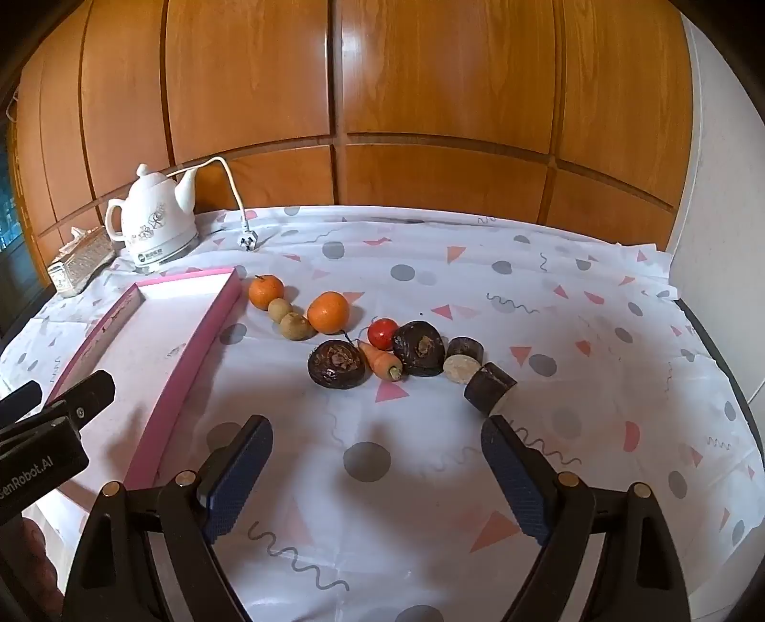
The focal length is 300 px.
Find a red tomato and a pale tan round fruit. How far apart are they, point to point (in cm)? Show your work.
Red tomato: at (381, 331), depth ≈ 25.5 cm
Pale tan round fruit: at (293, 325), depth ≈ 26.0 cm
Difference across the image ≈ 8.0 cm
Depth difference = 26.0 - 25.5 = 0.5 cm
Distance = √(difference across the image² + depth difference²) = √(8.0² + 0.5²) = 8.0 cm
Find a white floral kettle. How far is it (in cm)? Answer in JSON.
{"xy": [158, 208], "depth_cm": 36.4}
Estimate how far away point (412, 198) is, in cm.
48.1
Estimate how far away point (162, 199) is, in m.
0.367
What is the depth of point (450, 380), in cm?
23.7
